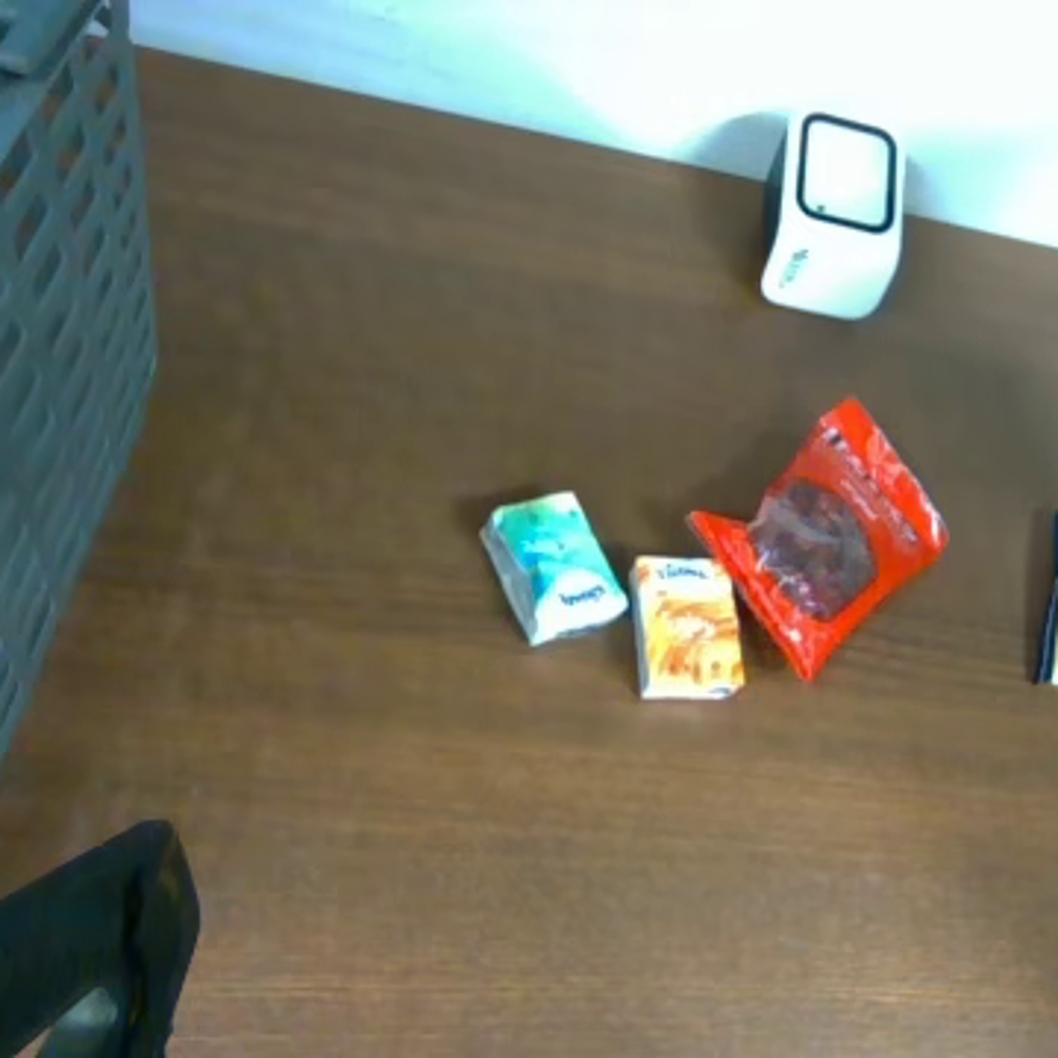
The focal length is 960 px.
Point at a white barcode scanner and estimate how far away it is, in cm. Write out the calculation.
Pixel: (833, 180)
Opposite edges: (829, 315), (837, 118)
Size in pixels = √((837 - 829)² + (315 - 118)²) = 197 px
Physical size ≈ 13.5 cm
Distance from the camera = focal length × physical size / size in pixels = 960 × 13.5 / 197 = 65.8 cm
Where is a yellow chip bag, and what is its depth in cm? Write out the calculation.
Pixel: (683, 586)
Opposite edges: (682, 559), (692, 697)
Size in pixels = √((692 - 682)² + (697 - 559)²) = 138 px
Physical size ≈ 7.4 cm
Distance from the camera = focal length × physical size / size in pixels = 960 × 7.4 / 138 = 51.5 cm
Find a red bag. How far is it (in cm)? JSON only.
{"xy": [847, 530], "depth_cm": 55.7}
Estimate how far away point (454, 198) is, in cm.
65.4
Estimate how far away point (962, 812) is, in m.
0.52
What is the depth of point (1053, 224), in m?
0.80
